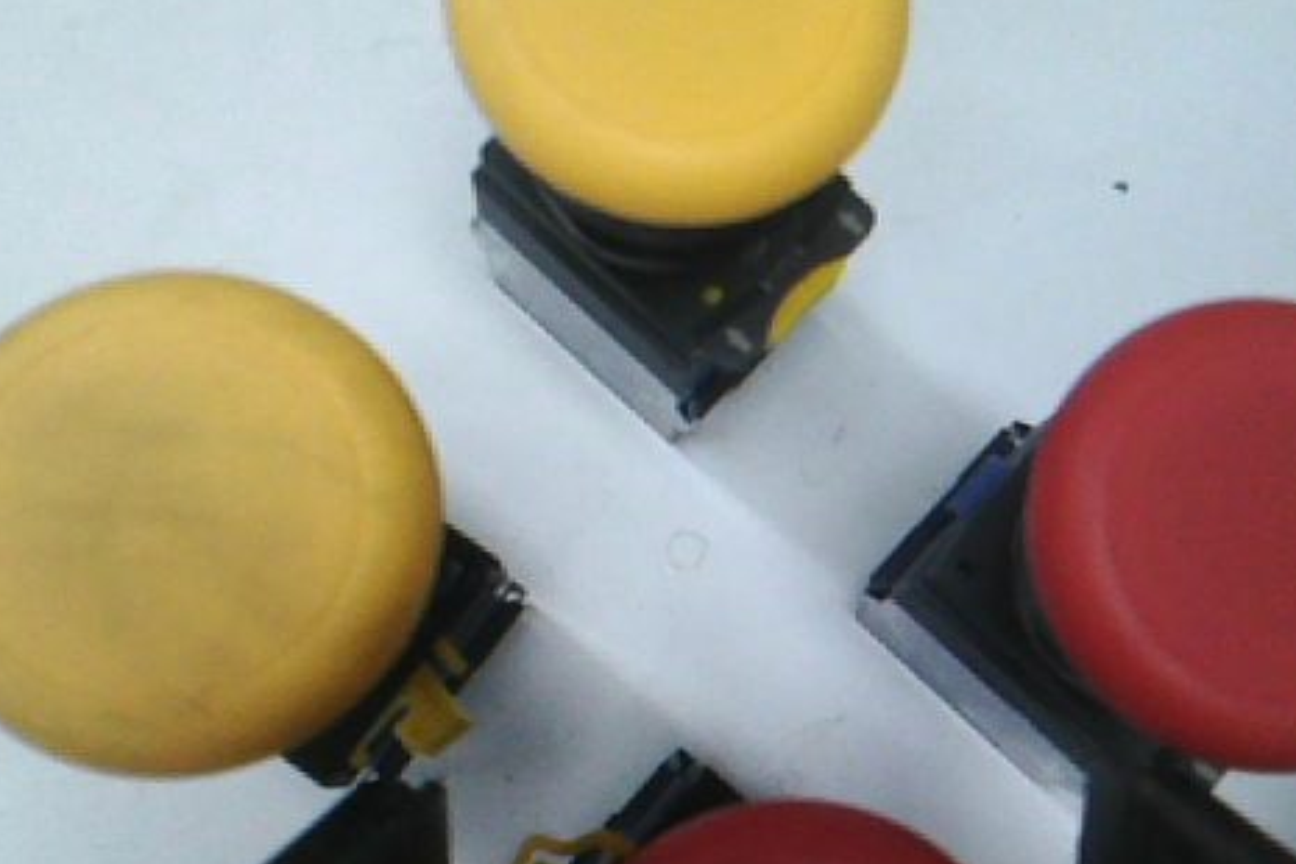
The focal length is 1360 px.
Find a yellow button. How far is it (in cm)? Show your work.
Pixel: (179, 497)
Edges: (172, 274), (172, 773)
Span in the image = 773 - 274 = 499 px
True span ≈ 3.7 cm
Distance from the camera = focal length * true span / span in the image = 1360 * 3.7 / 499 = 10.1 cm
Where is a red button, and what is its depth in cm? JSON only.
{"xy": [1263, 505], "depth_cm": 10.9}
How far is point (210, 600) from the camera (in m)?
0.100
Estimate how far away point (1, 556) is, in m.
0.099
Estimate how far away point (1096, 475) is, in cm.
10.8
